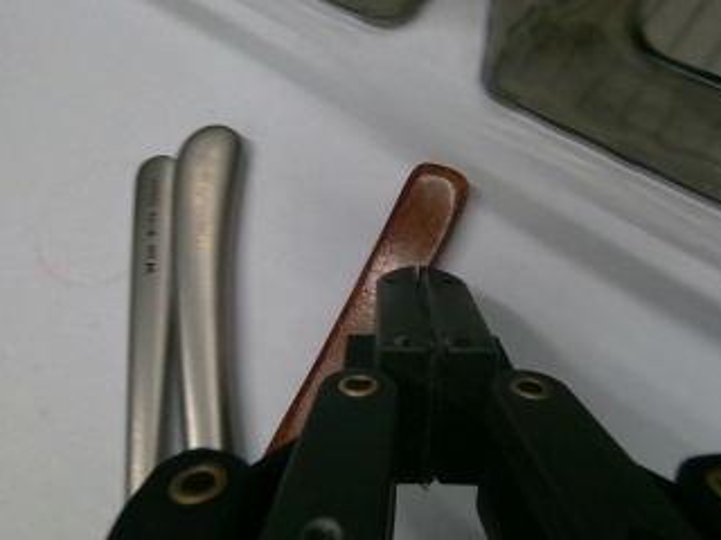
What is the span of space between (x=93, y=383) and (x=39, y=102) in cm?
10.0

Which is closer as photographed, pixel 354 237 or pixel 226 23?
pixel 354 237

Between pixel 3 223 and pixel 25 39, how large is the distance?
0.252 feet

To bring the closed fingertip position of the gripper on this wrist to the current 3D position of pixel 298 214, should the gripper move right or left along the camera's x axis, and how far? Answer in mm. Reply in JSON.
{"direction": "left", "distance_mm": 26}

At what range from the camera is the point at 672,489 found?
0.178 feet

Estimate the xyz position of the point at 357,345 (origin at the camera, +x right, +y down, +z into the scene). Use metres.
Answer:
(-0.001, 0.013, 0.082)

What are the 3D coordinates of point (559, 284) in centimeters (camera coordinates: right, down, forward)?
(4.6, 0.3, 11.2)

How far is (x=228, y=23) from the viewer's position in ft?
0.53

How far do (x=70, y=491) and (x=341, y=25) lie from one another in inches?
5.78

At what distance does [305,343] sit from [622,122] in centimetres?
9.0

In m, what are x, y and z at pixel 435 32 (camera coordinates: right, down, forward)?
(0.023, -0.073, 0.149)

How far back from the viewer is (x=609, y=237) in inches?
4.52

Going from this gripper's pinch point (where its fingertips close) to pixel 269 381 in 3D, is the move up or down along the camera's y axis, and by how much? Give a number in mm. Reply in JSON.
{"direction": "down", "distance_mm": 19}

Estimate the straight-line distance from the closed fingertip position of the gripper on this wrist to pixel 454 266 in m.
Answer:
0.01

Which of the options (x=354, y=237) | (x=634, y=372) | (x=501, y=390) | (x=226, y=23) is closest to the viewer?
(x=501, y=390)

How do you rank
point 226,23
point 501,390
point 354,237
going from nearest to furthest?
point 501,390
point 354,237
point 226,23

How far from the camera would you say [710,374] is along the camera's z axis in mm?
100

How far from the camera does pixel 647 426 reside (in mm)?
98

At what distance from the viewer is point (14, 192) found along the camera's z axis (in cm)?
14.5

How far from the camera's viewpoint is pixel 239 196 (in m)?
0.13

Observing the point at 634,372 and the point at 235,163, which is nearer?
the point at 634,372

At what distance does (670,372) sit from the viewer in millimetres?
101

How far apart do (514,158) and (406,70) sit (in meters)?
0.04

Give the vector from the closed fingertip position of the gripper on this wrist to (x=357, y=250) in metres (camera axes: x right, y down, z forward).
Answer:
(-0.011, -0.011, 0.010)

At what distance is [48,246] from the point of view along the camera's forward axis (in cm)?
13.5

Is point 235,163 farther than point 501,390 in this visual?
Yes

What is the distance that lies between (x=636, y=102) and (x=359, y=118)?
0.07 m
